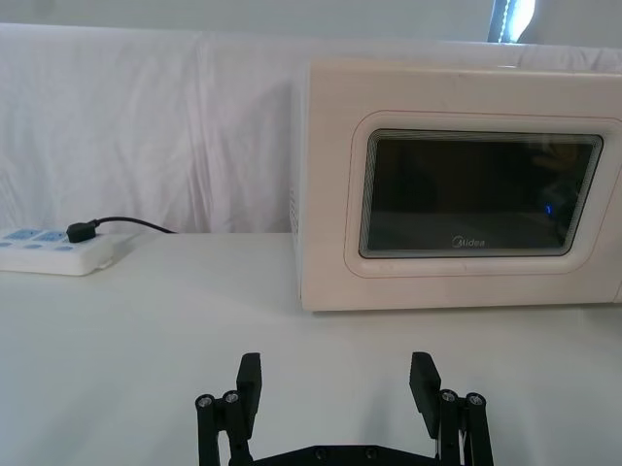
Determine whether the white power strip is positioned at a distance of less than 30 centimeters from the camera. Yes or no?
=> no
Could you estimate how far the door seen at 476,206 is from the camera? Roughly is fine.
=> 38 centimeters
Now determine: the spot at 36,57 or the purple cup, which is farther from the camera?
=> purple cup not visible
